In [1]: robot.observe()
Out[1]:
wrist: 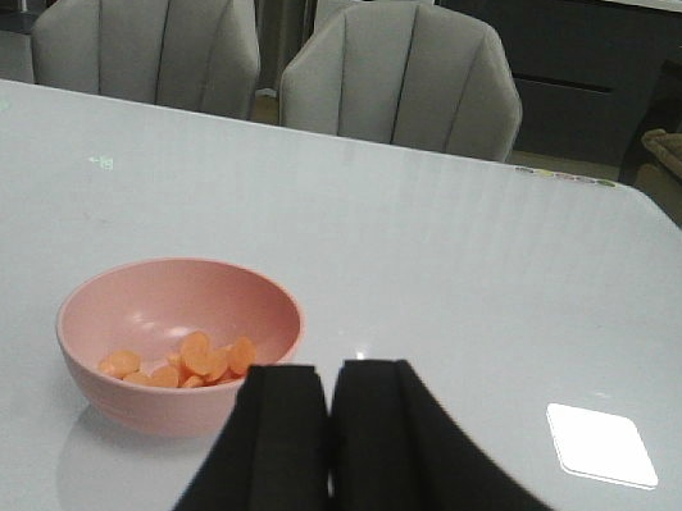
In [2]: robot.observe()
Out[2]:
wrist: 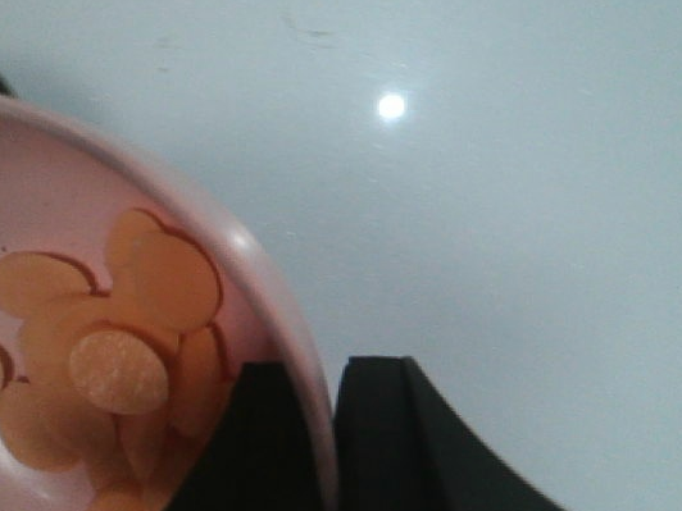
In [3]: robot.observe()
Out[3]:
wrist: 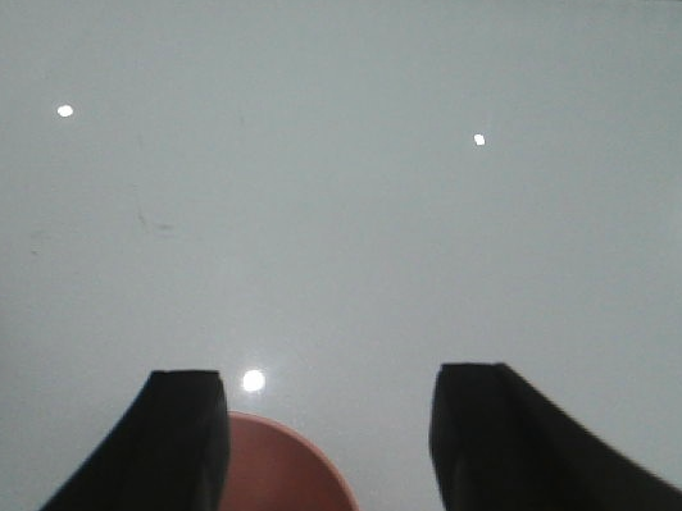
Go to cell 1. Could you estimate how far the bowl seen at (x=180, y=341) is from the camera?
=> Approximately 40.6 centimetres.
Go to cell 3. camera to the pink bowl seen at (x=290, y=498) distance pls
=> Maybe 30.9 centimetres.
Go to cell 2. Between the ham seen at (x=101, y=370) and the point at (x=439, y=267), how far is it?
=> It's about 18.5 centimetres.
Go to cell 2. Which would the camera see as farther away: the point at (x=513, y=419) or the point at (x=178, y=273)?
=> Looks like the point at (x=513, y=419).
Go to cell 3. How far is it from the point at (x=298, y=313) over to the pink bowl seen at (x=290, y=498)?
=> About 12.9 centimetres.
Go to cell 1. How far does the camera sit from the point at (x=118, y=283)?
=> 39.0 centimetres from the camera.
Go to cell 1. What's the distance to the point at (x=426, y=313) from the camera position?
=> Depth: 51.8 centimetres.
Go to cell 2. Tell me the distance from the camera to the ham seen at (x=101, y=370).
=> Close to 13.8 centimetres.
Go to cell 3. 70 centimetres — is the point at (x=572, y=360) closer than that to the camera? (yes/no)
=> Yes
